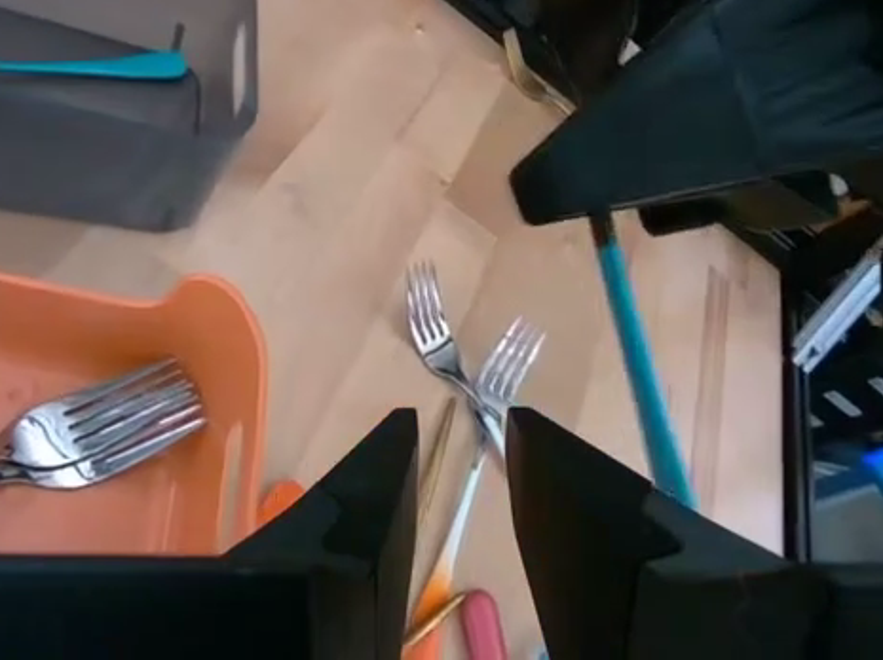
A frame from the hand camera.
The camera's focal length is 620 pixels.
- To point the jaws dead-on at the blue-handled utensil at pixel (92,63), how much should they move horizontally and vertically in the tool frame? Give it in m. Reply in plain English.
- To center the blue-handled utensil at pixel (92,63) on the tool axis, the gripper moves 0.169 m left and 0.075 m up.
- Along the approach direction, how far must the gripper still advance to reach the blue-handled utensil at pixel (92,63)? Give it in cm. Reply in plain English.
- Projected onto the approach axis, the distance from the fingertips to the blue-handled utensil at pixel (92,63) comes to 24.0 cm.
